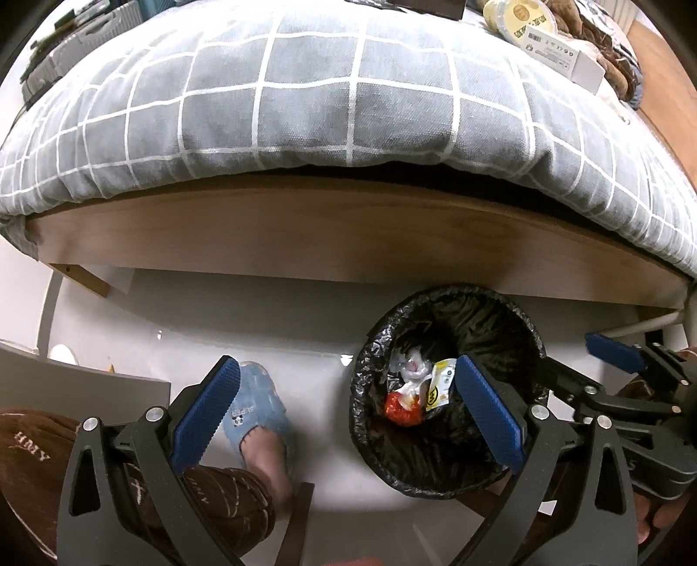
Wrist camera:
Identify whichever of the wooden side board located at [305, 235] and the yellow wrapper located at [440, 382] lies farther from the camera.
The farther one is the yellow wrapper.

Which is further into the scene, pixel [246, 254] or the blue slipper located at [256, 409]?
Looks like the blue slipper located at [256, 409].

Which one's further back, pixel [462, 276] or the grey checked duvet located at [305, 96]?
That would be pixel [462, 276].

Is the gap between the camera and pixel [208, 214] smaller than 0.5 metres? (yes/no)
yes

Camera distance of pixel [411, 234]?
Pixel [411, 234] sits about 0.223 metres away.

